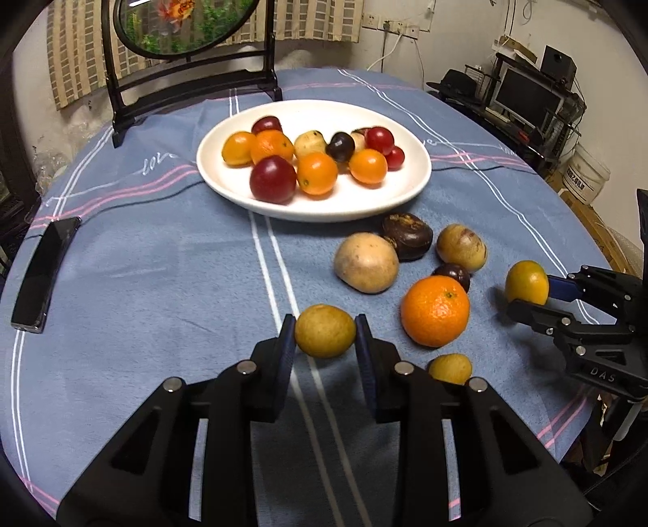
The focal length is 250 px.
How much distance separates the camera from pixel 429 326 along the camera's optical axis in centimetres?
13.0

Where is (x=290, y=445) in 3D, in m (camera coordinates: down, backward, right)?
(0.105, -0.109, -0.018)

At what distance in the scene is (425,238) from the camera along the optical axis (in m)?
0.183

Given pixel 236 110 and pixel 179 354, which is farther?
pixel 236 110

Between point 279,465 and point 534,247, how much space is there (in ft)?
1.067

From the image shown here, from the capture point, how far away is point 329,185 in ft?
0.699

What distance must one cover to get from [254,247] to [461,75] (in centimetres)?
140.9

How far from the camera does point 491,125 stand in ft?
2.779

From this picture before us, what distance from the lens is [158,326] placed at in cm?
14.3

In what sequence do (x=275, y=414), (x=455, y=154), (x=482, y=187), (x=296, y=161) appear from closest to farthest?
(x=275, y=414) → (x=296, y=161) → (x=482, y=187) → (x=455, y=154)

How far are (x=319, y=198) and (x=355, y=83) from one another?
17.66 inches

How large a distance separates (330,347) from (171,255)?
155mm

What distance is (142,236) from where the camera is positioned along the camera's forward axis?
18.8cm

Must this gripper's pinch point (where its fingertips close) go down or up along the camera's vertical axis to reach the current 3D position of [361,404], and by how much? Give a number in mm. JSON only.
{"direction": "down", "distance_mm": 52}

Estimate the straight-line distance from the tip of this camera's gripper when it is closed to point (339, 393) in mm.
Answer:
46

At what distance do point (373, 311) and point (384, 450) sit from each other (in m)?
0.094

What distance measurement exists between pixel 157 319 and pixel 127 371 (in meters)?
0.047

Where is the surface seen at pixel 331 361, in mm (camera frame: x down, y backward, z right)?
(64, -143, 5)

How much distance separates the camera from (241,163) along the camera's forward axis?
0.795ft

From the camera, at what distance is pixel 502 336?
153mm

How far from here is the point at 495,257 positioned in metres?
0.203

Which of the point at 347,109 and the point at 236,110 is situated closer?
the point at 347,109

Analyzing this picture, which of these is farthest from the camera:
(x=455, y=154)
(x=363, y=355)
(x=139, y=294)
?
(x=455, y=154)

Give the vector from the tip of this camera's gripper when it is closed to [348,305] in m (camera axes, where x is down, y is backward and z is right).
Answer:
(-0.002, -0.037, 0.017)

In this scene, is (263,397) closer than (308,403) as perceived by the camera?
Yes

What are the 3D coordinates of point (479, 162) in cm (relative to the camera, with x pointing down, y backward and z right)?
(-14.7, -31.3, 24.3)

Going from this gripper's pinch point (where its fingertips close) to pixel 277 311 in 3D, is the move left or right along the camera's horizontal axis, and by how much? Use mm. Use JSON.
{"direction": "left", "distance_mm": 30}
